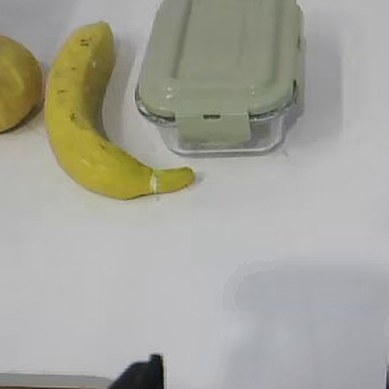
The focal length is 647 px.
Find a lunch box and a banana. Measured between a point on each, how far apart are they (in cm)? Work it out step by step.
Lunch box: at (224, 69), depth ≈ 41.8 cm
Banana: at (92, 131), depth ≈ 43.0 cm
Offset in the image plane ≈ 9.6 cm
Depth offset = 43.0 - 41.8 = 1.2 cm
Total distance = √(offset in the image plane² + depth offset²) = √(9.6² + 1.2²) = 9.7 cm
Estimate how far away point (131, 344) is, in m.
0.37
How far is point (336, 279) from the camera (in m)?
0.39
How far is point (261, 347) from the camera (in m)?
0.37
